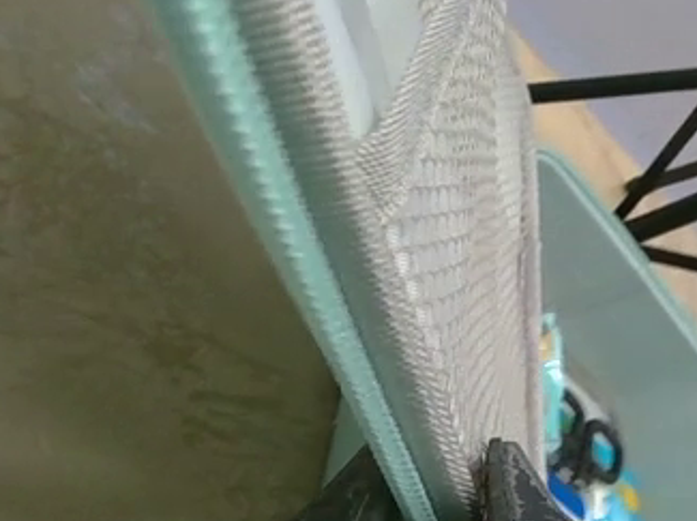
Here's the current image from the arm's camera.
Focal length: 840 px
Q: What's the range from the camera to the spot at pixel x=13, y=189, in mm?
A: 260
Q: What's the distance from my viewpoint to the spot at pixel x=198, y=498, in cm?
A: 26.4
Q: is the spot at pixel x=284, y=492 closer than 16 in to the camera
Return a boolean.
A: True
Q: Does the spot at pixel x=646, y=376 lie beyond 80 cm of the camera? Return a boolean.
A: False
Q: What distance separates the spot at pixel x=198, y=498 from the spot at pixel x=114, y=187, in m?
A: 0.103
